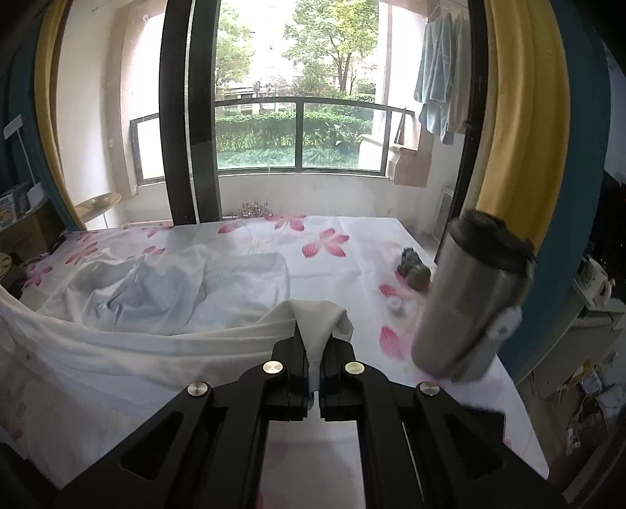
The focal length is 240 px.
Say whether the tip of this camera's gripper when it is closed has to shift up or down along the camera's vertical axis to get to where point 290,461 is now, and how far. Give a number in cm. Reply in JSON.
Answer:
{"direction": "down", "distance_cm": 13.1}

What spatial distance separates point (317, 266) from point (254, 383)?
32.2 centimetres

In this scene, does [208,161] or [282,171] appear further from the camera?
[282,171]

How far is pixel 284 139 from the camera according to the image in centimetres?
163.8

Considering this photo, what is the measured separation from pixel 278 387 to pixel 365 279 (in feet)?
0.979

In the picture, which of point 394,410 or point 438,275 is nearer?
point 394,410

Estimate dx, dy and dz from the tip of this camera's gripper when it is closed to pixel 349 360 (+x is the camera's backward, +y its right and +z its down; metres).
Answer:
(0.042, 0.013, 0.002)

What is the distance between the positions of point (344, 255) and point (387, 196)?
175.2 centimetres

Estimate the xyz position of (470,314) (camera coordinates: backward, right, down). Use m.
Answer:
(-0.158, 0.124, 0.042)

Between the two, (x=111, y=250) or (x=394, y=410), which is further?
(x=111, y=250)

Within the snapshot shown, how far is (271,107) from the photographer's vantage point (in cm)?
147.0

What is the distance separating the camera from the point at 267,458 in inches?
5.92

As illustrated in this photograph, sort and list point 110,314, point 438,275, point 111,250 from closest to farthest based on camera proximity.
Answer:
point 438,275, point 110,314, point 111,250

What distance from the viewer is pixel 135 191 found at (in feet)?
5.240

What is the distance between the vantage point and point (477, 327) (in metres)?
0.156

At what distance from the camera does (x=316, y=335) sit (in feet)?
0.332

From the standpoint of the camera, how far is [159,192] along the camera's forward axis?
163.9 centimetres

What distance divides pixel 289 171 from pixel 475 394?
5.971 feet

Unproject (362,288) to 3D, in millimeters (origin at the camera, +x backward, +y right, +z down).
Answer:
(-343, 71, 39)

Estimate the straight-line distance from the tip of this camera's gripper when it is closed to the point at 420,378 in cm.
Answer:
16.7

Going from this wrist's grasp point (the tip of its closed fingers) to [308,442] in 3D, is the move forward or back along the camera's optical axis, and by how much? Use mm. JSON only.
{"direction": "forward", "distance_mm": 37}

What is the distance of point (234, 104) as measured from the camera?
1385 mm

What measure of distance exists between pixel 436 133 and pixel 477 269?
3.996 feet

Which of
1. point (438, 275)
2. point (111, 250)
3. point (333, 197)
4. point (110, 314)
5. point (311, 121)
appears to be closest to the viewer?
point (438, 275)

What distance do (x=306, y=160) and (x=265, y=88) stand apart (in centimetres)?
65.9

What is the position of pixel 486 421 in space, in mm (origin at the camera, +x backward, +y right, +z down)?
(-151, 170, 157)

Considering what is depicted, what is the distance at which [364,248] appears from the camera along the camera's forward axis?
0.435 m
